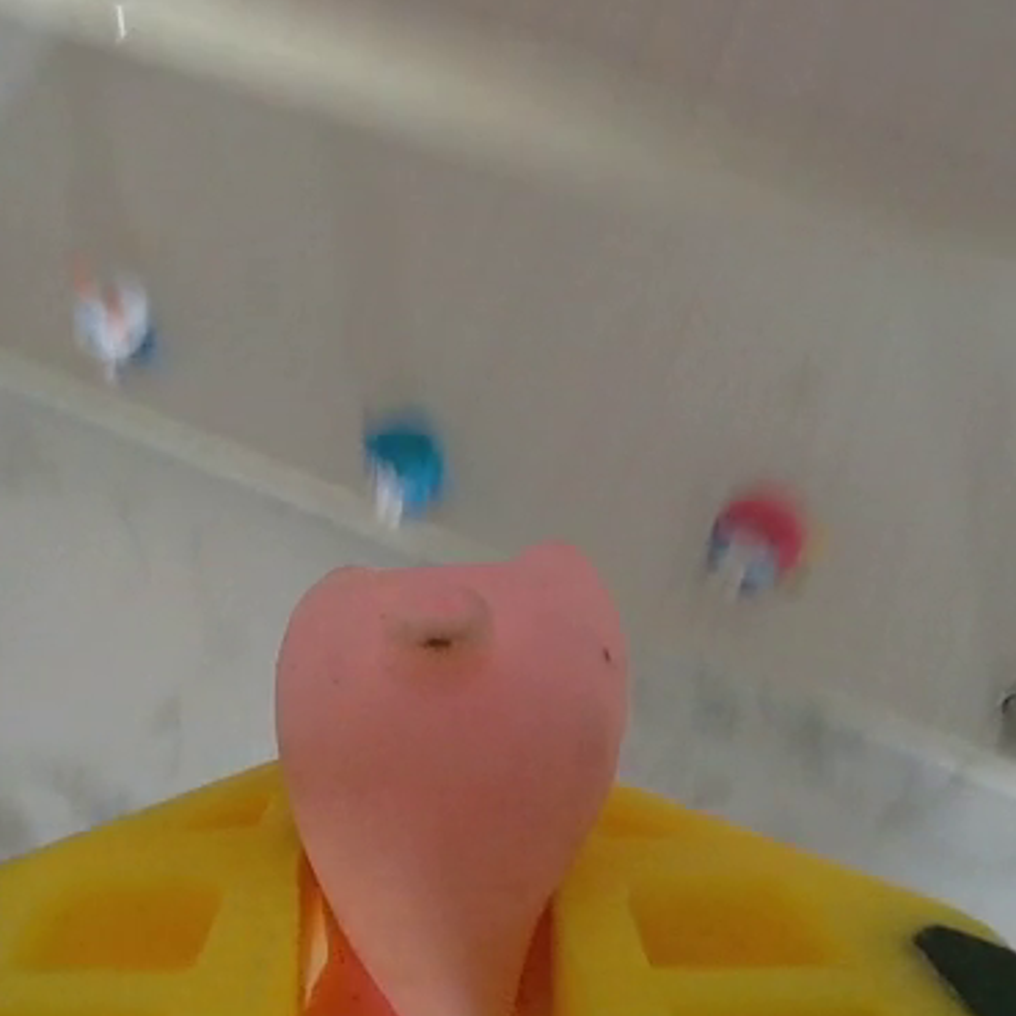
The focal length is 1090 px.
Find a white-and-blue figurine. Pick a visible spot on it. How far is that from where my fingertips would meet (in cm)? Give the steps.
Where the fingertips would meet: at (427, 818), depth ≈ 9.3 cm
White-and-blue figurine: at (406, 461), depth ≈ 37.4 cm
Ahead = object depth − fingertip depth = 37.4 − 9.3 = 28.1 cm
Right of the fingertips ≈ -0.6 cm
Down from the fingertips ≈ -1.5 cm
Distance = √(ahead² + right² + down²) = √(28.1² + (-0.6)² + (-1.5)²) = 28.1 cm
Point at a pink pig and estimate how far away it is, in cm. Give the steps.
Location: (450, 695)
Edge pixels: (293, 798), (604, 798)
Apparent size = 604 − 293 = 311 px
Physical size ≈ 2.2 cm
Depth = focal length × physical size ÷ apparent size = 1090 × 2.2 ÷ 311 = 7.7 cm
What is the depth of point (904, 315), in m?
0.423
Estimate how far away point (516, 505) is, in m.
0.408
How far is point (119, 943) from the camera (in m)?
0.073
